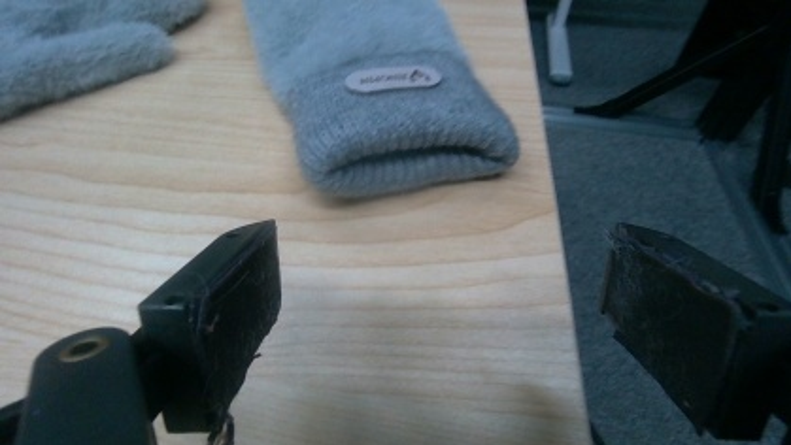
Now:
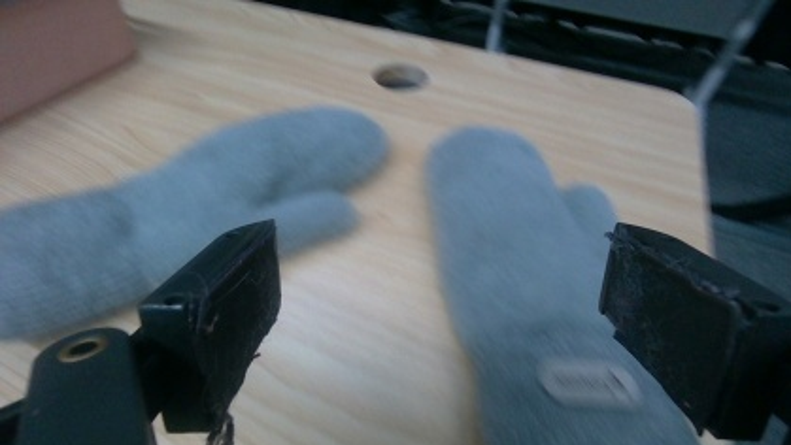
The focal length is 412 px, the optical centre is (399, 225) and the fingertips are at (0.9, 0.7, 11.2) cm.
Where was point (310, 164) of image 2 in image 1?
[108, 3]
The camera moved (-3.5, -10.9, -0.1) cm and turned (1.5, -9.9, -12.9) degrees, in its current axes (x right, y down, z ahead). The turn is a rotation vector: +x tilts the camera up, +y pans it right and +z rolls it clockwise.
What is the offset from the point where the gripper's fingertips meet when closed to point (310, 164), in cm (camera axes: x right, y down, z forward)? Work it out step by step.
Same point in image 1: (108, 3)
Lens distortion: small
Corrected for the turn = (108, 3) rotated by (-1.5, 9.9, 12.9) degrees = (254, -11)
Disparity in y = -11 − 164 = -175 px
Pixels from centre = -11 − 225 = -236 px
Depth = (focal length × move down − pixels from centre × move ahead) / disparity = (412 × (-10.9) − (-236) × (-0.1)) / (-175) = (-4490.8 − 23.6) / (-175) = -4514.4 / (-175) = 25.8 cm
Right of the camera = (x − centre x) × depth / focal length = (310 − 399) × 25.8 / 412 = -5.6 cm
Down from the camera = (y − centre y) × depth / focal length = (164 − 225) × 25.8 / 412 = -3.8 cm
From the fingertips = (right, down, depth) − fingertips = (-5.6, -3.8, 25.8) − (0.9, 0.7, 11.2) = (-6.5, -4.5, 14.6) cm
Between the fingers? no
